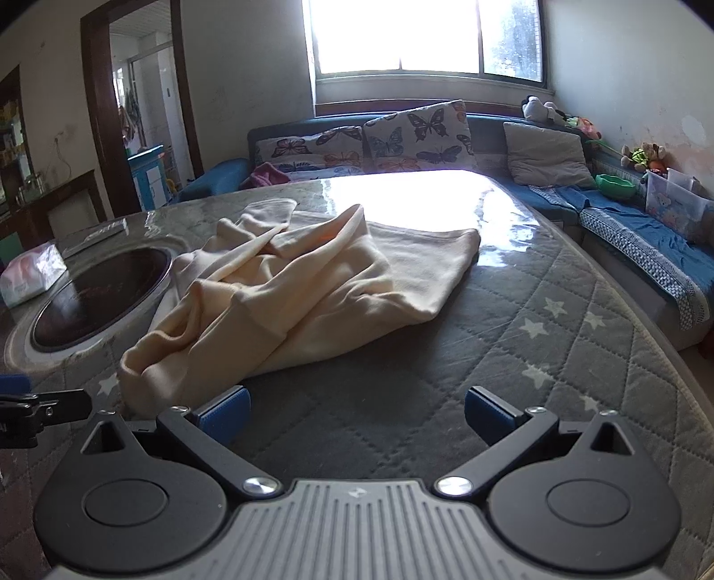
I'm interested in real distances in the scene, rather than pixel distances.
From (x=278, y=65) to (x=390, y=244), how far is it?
1874 millimetres

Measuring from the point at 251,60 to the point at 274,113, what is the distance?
38.8 centimetres

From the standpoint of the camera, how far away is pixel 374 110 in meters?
1.95

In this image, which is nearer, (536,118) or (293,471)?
(293,471)

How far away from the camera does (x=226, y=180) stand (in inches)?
53.34

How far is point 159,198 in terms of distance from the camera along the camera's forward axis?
9.022 feet

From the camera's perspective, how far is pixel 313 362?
0.21 metres

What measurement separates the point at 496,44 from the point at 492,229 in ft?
9.23

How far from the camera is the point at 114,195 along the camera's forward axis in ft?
6.02

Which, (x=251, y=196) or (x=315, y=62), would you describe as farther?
(x=315, y=62)

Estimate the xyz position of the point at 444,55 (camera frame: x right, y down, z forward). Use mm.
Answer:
(699, -2064, 2002)

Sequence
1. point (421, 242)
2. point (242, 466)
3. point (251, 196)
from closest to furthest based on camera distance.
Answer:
point (242, 466), point (421, 242), point (251, 196)

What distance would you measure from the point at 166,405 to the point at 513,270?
0.978 ft

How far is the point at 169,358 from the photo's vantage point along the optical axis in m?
0.19

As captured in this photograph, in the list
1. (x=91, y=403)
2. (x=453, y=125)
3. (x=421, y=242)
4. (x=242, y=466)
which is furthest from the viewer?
(x=453, y=125)

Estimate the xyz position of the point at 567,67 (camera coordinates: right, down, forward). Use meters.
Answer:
(1.685, -1.967, 1.686)

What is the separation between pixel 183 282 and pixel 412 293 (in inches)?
8.24

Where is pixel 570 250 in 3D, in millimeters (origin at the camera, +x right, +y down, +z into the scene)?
(235, -68, 306)

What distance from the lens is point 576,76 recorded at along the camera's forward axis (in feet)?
5.38

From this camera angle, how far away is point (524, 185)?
156.0 cm

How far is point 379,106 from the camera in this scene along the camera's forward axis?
6.376ft

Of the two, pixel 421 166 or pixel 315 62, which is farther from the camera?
pixel 315 62

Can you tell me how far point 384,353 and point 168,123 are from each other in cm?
425.1
